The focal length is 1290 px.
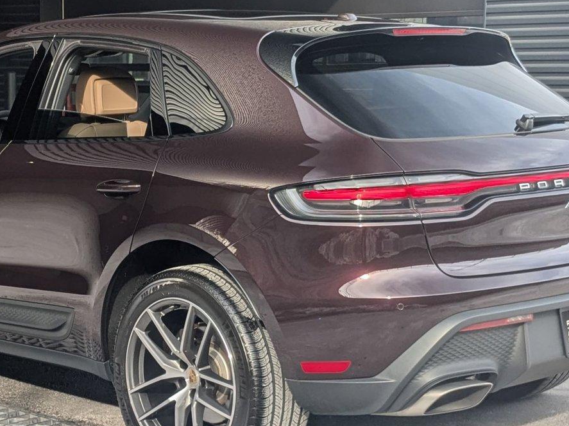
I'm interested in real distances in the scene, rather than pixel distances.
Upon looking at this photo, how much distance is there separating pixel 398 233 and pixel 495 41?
1400 mm

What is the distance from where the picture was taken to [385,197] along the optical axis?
13.6ft

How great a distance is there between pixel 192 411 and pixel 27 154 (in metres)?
1.35

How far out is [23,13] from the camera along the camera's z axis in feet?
55.7

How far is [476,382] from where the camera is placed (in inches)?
169

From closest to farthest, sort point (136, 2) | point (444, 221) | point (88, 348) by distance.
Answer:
1. point (444, 221)
2. point (88, 348)
3. point (136, 2)

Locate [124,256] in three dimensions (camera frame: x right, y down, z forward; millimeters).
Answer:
(-591, 162, 4748)

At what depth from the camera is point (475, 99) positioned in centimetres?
473

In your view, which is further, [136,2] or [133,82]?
[136,2]

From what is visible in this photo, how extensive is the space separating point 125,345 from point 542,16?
27.7 feet

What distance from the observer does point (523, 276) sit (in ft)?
14.4

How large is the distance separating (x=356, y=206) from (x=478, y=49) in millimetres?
1258

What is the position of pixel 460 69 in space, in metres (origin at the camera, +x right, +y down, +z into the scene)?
(0.66, -0.54, 4.91)

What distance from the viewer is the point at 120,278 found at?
4.84 meters

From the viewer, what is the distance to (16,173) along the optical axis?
520 cm

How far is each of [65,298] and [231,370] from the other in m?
0.95

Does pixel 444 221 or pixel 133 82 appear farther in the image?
pixel 133 82

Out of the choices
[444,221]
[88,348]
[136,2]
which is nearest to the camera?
[444,221]

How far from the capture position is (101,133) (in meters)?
5.08

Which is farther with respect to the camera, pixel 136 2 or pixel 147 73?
pixel 136 2

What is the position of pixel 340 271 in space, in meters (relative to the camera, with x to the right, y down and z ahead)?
(0.18, 0.19, 4.15)

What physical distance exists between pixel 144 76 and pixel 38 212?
69 cm

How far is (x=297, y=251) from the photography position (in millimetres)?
4203
